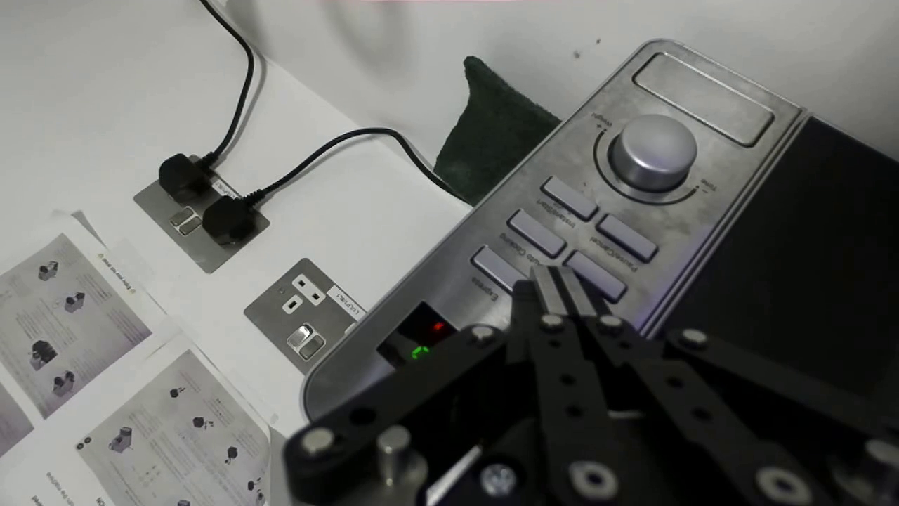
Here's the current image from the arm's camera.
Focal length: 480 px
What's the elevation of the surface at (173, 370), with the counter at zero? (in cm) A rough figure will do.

33

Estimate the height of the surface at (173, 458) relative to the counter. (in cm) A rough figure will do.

37

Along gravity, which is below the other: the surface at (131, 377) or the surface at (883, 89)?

surface at (883, 89)

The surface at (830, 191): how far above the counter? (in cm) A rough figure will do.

5

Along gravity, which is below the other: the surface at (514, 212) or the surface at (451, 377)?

surface at (514, 212)

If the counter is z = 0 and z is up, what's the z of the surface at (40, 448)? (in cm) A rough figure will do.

45

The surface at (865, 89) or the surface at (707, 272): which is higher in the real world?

surface at (707, 272)

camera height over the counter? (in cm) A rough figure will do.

25

